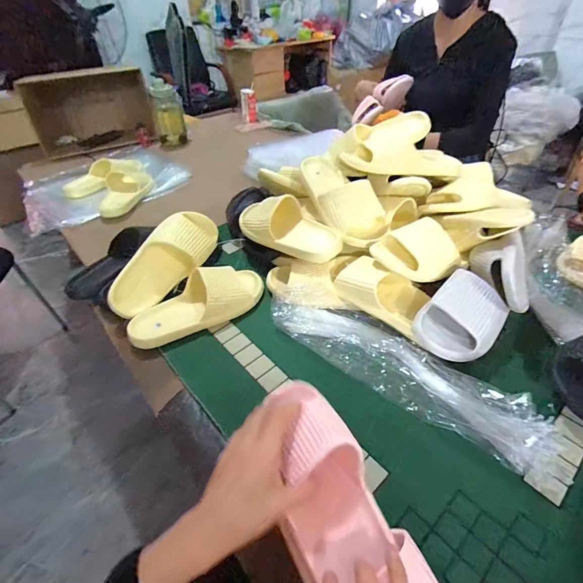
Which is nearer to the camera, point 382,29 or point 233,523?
point 233,523

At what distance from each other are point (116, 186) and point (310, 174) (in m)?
0.617

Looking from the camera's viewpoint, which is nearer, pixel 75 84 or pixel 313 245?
pixel 313 245

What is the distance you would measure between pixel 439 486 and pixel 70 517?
1019mm

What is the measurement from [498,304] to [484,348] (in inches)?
2.78

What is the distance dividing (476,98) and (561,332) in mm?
892

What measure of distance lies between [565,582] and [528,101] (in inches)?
94.22

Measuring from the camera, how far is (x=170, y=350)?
1.817 feet

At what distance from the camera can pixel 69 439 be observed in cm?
106.6

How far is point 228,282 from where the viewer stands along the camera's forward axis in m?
0.627

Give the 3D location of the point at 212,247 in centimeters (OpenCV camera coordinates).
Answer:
(-15.7, -8.7, 67.7)

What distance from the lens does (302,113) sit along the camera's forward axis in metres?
1.646

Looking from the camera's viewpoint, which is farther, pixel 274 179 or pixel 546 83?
pixel 546 83

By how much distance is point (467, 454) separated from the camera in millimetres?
420

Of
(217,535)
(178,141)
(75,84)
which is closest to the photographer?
(217,535)

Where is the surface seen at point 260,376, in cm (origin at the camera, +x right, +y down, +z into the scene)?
(-4.7, 13.1, 52.4)

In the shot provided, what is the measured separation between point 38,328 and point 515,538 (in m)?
1.646

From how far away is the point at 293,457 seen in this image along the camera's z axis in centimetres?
34.7

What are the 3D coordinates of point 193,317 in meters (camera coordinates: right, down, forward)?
(-0.168, 0.045, 0.587)

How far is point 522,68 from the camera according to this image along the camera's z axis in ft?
7.091

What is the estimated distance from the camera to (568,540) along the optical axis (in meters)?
0.367

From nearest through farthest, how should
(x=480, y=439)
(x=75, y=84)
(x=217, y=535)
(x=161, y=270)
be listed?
(x=217, y=535) < (x=480, y=439) < (x=161, y=270) < (x=75, y=84)

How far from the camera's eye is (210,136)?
4.459 feet
